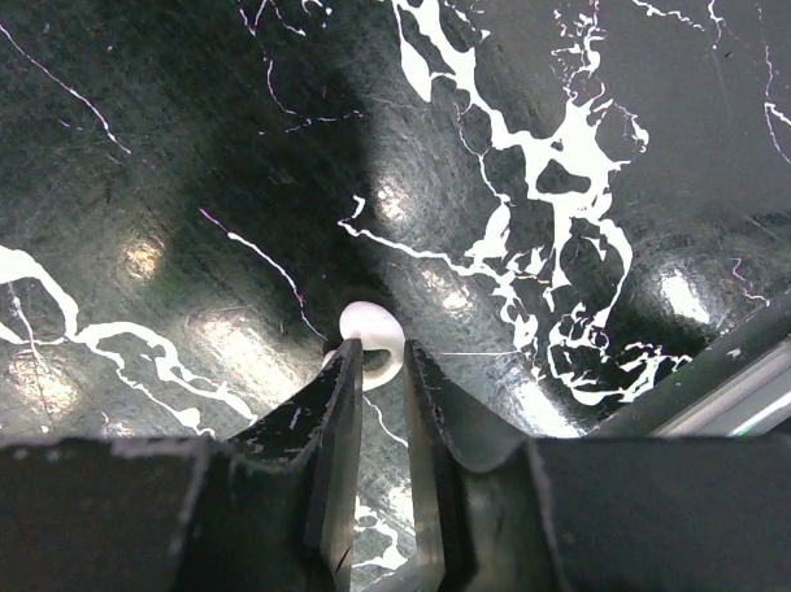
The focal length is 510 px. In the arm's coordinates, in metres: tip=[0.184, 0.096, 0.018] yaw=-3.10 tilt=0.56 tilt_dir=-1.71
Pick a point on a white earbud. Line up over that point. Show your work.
White earbud: pixel (365, 322)
Going straight down, the gripper lands at: (377, 337)
Error right in the image: about -0.004 m
Error up in the image: about 0.005 m
Image right, in the arm's axes = (cos(yaw), sin(yaw)) = (cos(-3.10), sin(-3.10)) = (-0.999, -0.042)
Image up, in the arm's axes = (-sin(yaw), cos(yaw)) = (0.042, -0.999)
Move = error right * image right + error up * image up = -0.004 * (-0.999, -0.042) + 0.005 * (0.042, -0.999) = (0.004, -0.005) m
Target = tip + move = (0.184, 0.096) + (0.004, -0.005) = (0.188, 0.091) m
Distance to move = sqrt(0.004^2 + (-0.005)^2) = 0.006 m
Already lined up (within 0.02 m)? 0.006 < 0.02, so yes
